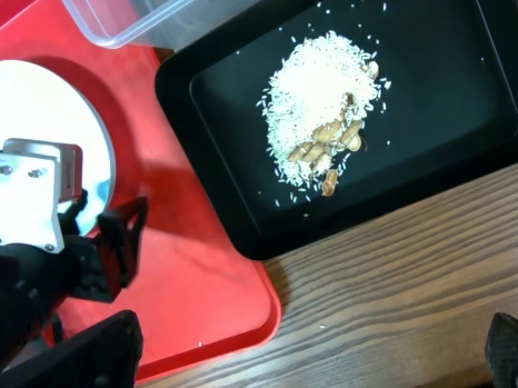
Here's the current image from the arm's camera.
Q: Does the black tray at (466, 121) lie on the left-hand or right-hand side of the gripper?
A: right
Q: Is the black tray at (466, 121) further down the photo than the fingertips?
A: no
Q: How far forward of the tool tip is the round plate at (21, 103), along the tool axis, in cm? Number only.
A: 29.3
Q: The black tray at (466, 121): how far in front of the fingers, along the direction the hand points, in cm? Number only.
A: 22.0
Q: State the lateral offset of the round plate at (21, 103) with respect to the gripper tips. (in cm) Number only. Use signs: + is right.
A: -29.7
